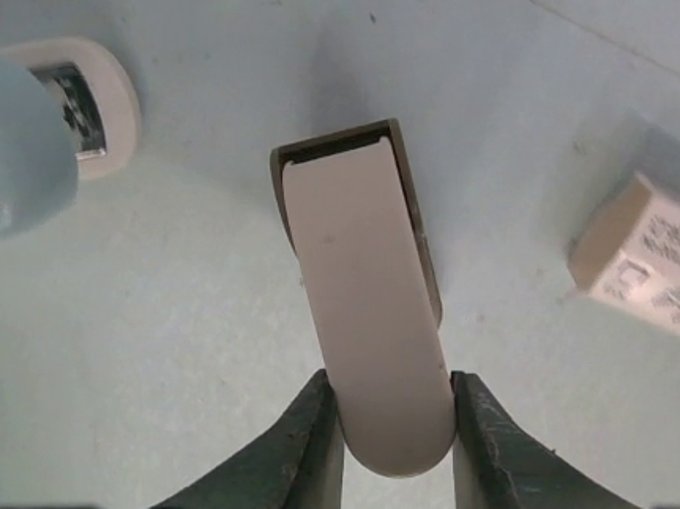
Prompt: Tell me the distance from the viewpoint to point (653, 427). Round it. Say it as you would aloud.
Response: twenty centimetres

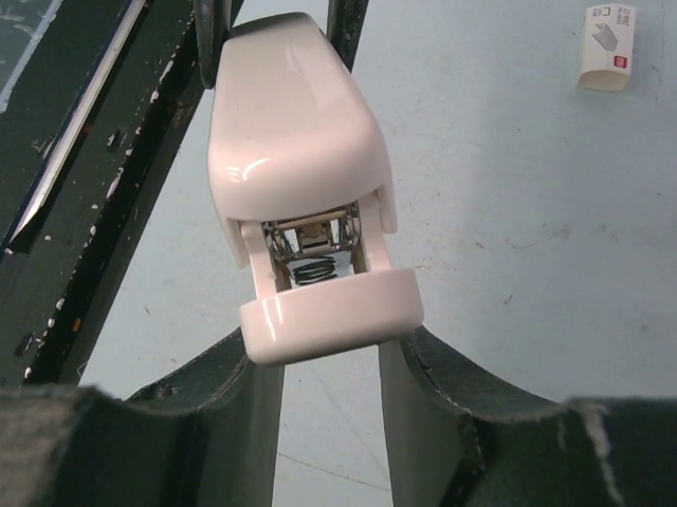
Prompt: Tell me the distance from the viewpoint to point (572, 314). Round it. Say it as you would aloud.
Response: twenty-seven centimetres

